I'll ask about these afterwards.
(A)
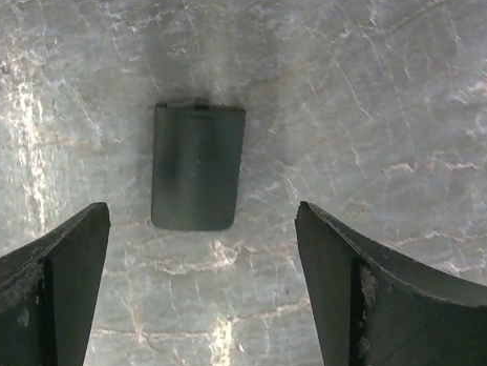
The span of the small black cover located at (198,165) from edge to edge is 3.7 centimetres.
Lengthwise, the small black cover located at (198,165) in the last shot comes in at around 5.9 centimetres.
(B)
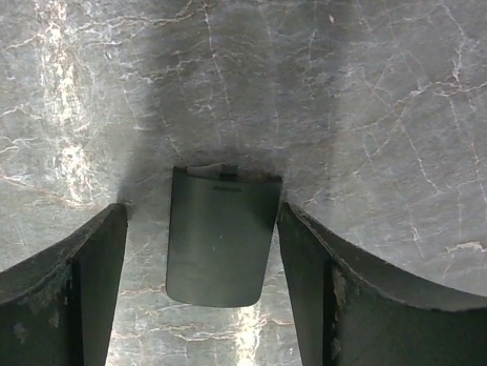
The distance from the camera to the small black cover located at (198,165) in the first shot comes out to 17.7 centimetres.
